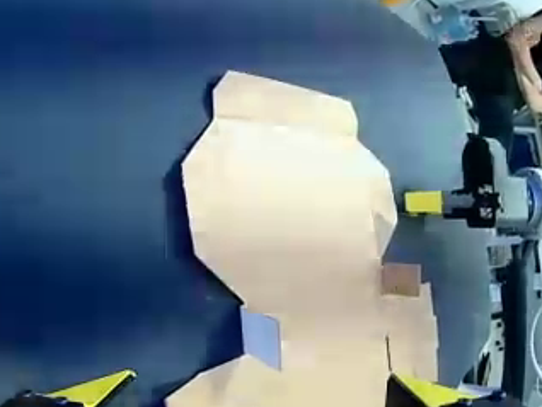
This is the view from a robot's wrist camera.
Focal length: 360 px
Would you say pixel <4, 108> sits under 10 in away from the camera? Yep
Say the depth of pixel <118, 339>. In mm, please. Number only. 190
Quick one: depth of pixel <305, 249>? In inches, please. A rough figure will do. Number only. 12
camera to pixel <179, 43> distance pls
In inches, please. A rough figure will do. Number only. 10
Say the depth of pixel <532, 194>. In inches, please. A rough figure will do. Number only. 15
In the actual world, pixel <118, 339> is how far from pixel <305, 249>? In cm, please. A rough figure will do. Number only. 17
